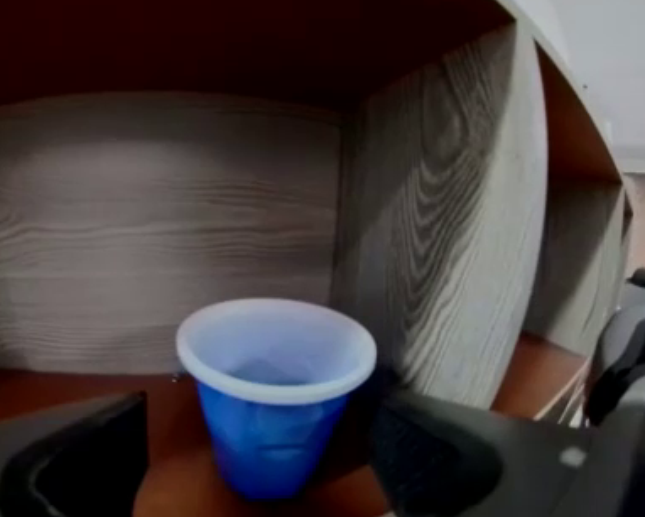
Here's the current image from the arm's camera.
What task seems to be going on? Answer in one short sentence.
The gripper seems to be picking up or placing a blue cup in a shelf compartment.

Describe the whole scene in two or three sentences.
A blue cup with a pale rim stands on the reddish-brown floor of a shelf compartment with grey wood-grain walls. Dark gripper fingers reach in from the bottom of the view on either side of the cup. More shelf compartments and a pale wall are visible to the right.

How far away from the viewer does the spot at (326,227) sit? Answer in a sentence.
The spot at (326,227) has a depth from the camera of 19.6 cm.

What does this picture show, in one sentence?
It shows a blue cup with a light rim inside a wood-grain shelf compartment, with a dark gripper's fingers on either side of it.

